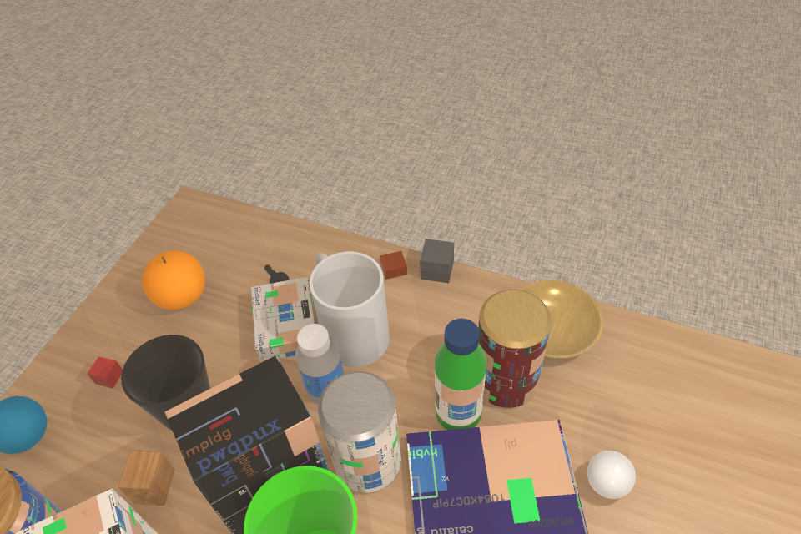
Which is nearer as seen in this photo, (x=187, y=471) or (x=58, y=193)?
(x=187, y=471)

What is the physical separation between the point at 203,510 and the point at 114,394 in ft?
0.573

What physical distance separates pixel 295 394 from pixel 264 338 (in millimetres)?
207

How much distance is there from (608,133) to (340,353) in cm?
155.9

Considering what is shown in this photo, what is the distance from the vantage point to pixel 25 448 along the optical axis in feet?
2.187

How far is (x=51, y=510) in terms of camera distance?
582mm

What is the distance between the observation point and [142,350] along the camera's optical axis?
26.35 inches

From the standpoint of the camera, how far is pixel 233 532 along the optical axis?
585 millimetres

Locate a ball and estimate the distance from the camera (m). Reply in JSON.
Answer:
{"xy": [611, 474], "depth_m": 0.604}

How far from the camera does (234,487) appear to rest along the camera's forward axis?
0.533 metres

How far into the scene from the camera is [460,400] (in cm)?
62.6

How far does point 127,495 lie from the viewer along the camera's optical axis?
0.628 m

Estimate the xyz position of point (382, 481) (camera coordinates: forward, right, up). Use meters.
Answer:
(0.629, -0.017, -0.200)

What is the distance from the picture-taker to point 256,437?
20.21 inches

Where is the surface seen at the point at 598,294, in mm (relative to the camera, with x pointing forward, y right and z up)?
(1648, 485, -68)

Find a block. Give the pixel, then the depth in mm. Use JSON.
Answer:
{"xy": [105, 372], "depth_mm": 718}

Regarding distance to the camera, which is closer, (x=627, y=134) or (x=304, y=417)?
(x=304, y=417)

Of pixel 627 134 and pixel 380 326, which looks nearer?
pixel 380 326

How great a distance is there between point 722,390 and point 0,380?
1.546m
